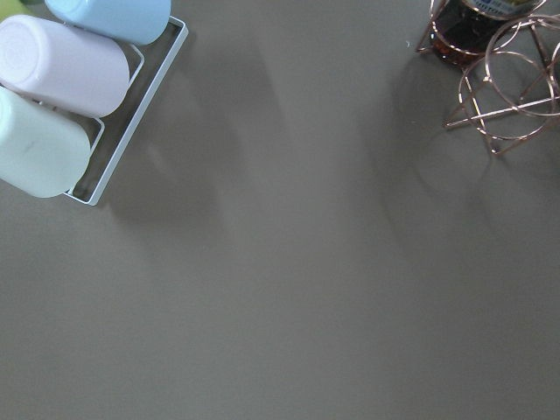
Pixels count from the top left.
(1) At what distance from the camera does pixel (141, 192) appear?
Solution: 44.0 centimetres
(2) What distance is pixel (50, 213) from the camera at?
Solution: 44.3 centimetres
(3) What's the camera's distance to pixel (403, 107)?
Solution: 43.5 centimetres
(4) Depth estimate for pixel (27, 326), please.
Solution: 42.7 centimetres
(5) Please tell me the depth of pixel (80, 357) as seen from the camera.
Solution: 41.9 centimetres
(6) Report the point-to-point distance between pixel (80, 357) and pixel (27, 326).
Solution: 6.7 centimetres
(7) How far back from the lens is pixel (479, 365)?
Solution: 39.4 centimetres
